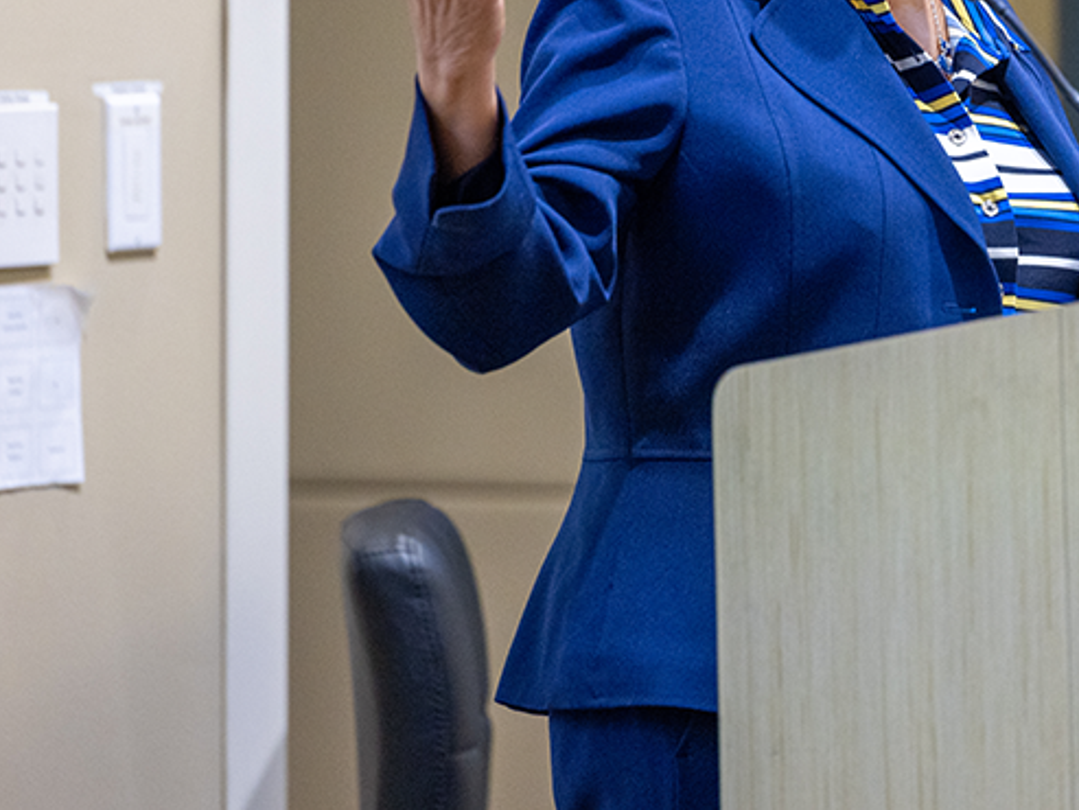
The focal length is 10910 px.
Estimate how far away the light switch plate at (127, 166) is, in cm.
683.5
